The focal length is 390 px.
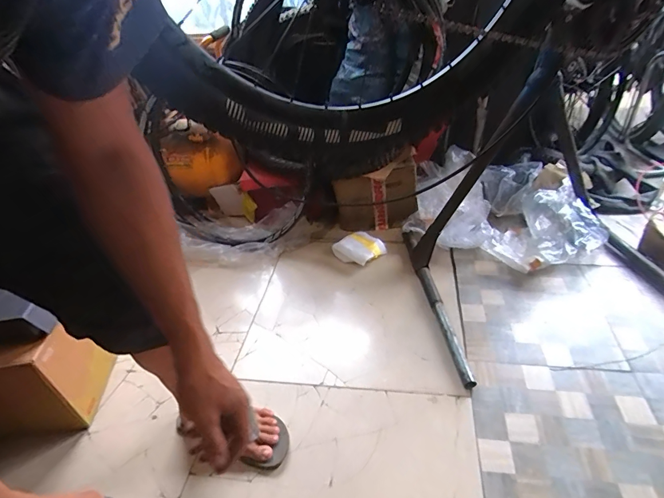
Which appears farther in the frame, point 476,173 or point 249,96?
point 476,173

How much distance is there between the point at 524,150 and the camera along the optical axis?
4.621 feet

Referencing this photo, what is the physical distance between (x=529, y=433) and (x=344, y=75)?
117.9cm

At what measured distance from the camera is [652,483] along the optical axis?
0.732m

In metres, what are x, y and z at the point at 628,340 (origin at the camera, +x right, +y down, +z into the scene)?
(0.791, 0.244, 0.982)

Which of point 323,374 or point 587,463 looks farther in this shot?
point 323,374

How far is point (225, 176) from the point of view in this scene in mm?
1434

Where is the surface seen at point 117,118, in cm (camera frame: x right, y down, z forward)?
(-18.6, -11.4, 35.5)

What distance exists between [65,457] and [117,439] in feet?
0.308

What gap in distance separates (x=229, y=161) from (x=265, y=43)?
56.0 cm

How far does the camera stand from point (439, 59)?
1136 millimetres

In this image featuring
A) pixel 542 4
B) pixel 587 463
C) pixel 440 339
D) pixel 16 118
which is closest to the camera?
pixel 16 118

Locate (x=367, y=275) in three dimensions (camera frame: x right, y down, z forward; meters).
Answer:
(0.122, 0.088, 1.272)

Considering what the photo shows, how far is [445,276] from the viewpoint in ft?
4.011

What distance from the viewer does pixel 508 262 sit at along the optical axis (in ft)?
3.937

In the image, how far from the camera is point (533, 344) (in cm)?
97.8

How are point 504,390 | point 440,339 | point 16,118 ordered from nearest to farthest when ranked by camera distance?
point 16,118
point 504,390
point 440,339

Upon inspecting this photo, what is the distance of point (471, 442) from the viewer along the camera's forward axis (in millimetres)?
817

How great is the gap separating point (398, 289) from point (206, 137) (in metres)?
0.834

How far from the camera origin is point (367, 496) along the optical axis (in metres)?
0.757

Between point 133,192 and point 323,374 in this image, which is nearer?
point 133,192

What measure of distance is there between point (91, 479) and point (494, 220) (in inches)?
53.43

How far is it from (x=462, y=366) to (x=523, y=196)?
0.746 m
